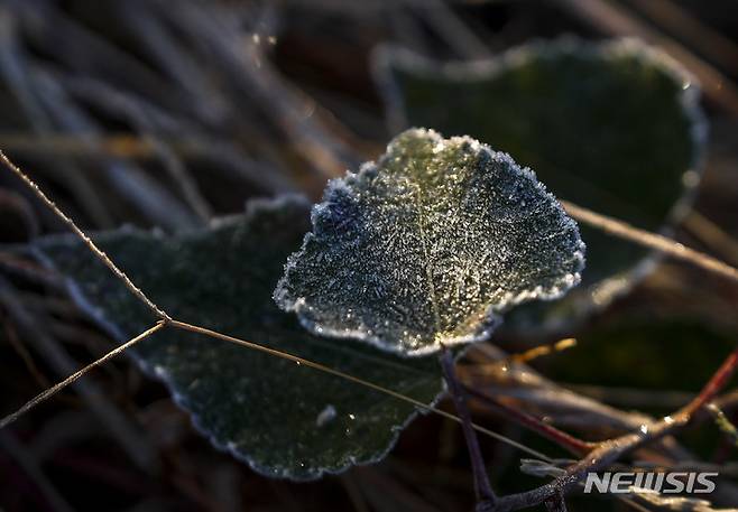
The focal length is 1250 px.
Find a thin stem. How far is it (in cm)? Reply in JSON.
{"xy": [352, 378], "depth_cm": 15.6}
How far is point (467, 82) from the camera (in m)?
0.229
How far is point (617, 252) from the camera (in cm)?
20.4
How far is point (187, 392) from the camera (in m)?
0.159
